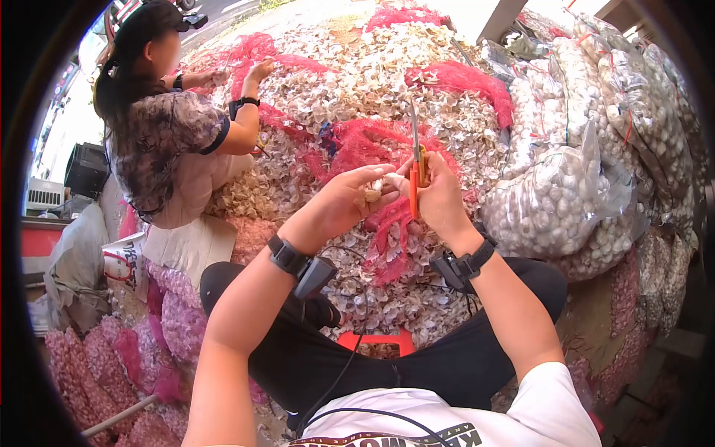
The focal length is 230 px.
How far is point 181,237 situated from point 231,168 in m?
0.373

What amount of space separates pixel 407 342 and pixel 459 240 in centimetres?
58.8

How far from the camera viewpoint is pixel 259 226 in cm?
72.6

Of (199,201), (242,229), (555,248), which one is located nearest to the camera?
(555,248)

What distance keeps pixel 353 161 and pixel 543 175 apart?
56.6 cm

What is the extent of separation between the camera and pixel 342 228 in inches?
13.98

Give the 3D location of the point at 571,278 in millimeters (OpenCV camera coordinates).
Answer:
(789, 159, 634)

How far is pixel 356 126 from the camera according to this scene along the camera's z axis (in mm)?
677

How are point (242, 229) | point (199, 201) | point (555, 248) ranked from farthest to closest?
point (242, 229) → point (199, 201) → point (555, 248)

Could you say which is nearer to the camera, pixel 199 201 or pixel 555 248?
pixel 555 248

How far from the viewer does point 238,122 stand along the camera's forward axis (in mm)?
508

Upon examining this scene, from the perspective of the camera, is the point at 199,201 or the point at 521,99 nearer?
the point at 199,201

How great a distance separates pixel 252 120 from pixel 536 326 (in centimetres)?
77.8

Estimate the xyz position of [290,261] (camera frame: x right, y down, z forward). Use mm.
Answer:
(-111, 32, 303)

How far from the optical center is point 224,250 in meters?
0.664

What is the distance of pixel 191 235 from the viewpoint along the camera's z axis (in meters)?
0.710

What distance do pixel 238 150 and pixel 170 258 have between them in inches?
22.03

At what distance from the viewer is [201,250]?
2.278 feet

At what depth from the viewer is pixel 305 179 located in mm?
790

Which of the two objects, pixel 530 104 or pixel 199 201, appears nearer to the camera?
pixel 199 201

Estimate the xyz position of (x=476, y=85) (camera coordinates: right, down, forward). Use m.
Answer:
(0.491, -0.705, 0.809)

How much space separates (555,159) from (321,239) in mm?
597

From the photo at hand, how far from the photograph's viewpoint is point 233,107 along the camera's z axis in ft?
1.701
